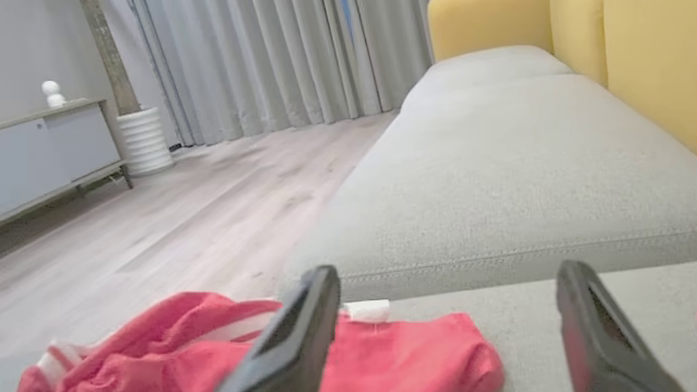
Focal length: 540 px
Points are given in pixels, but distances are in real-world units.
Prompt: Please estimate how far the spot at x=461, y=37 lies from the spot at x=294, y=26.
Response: Approximately 1.43 m.

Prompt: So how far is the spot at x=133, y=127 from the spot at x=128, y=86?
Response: Approximately 0.29 m.

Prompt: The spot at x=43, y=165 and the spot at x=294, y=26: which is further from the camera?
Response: The spot at x=294, y=26.

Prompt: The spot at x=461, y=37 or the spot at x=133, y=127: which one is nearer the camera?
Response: The spot at x=461, y=37.

